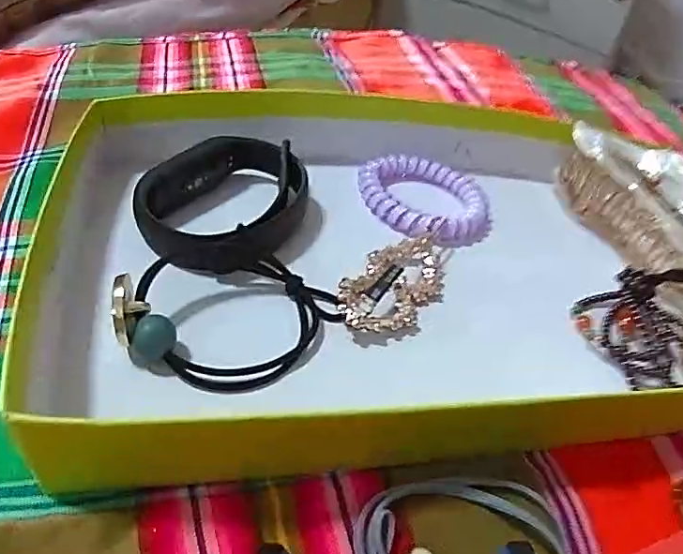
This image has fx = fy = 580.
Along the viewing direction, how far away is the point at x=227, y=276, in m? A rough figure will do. 0.19 meters.
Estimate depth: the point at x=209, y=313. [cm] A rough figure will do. 17 centimeters.
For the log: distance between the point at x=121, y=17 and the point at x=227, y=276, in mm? 410 millimeters.
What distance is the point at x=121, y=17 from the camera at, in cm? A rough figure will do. 47 centimeters.
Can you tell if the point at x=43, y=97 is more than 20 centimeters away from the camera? Yep.
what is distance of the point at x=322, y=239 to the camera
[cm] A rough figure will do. 20 centimeters.
